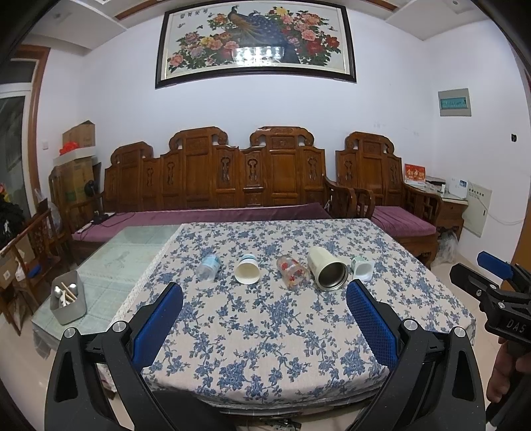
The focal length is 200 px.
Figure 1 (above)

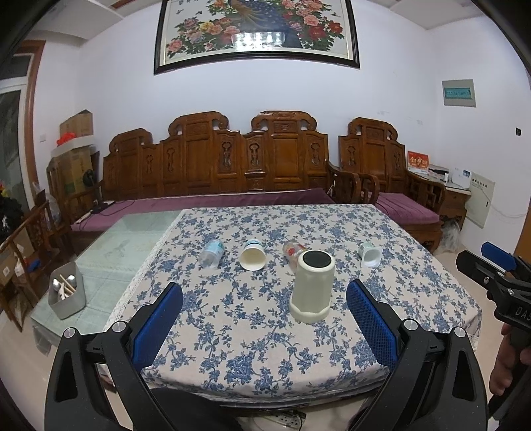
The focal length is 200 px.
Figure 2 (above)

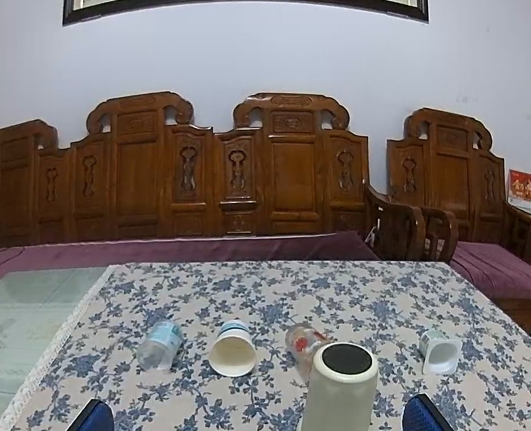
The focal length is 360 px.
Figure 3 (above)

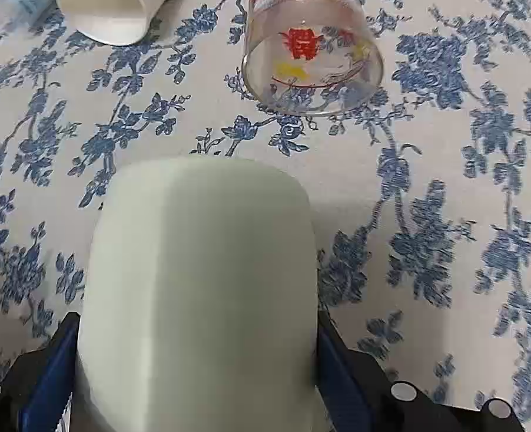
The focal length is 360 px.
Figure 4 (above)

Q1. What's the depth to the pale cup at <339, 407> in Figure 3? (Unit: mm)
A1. 314 mm

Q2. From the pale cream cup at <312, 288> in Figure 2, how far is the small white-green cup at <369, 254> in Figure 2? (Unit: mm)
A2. 279 mm

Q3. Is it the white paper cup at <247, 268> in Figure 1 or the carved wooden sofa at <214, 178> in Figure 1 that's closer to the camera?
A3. the white paper cup

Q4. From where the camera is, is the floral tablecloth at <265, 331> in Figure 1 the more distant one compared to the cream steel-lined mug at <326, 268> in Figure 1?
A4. no

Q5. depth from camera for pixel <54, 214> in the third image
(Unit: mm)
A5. 1591 mm

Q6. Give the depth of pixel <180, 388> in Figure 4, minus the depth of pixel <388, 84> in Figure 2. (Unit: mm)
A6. -1227 mm

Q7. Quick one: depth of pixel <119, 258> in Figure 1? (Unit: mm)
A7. 671 mm

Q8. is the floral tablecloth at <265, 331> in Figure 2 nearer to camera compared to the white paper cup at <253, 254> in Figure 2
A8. yes

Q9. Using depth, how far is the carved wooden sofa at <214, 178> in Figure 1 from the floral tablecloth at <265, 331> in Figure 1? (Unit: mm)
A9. 1417 mm

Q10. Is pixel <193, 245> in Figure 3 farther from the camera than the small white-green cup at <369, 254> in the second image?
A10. yes

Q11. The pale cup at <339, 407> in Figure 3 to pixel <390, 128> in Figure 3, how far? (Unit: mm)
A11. 1591 mm

